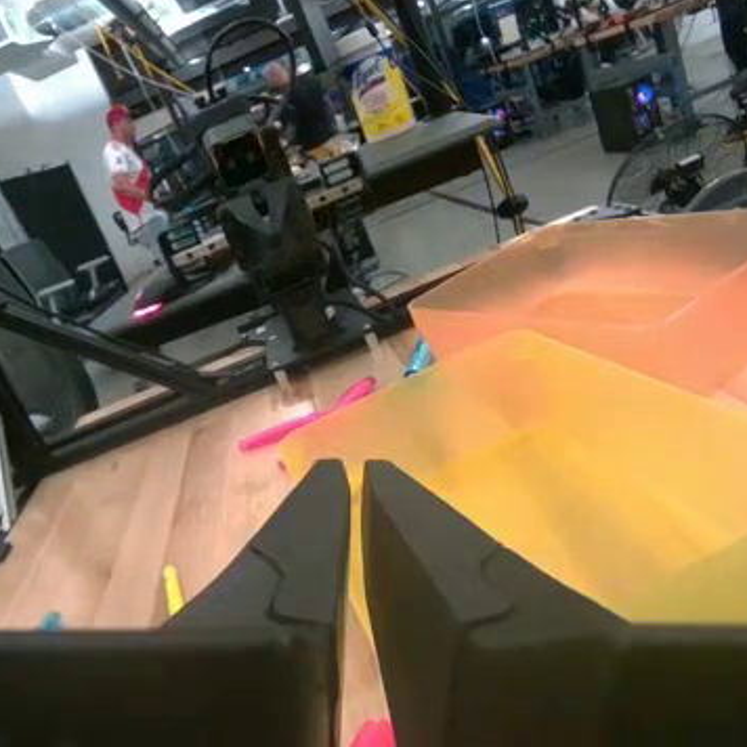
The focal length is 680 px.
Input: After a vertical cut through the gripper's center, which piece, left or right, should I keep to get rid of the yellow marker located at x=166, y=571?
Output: right
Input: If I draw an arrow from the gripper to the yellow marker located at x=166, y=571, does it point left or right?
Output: left
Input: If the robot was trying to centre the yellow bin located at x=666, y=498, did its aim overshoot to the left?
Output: yes
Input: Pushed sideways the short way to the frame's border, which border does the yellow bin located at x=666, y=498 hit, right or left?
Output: right
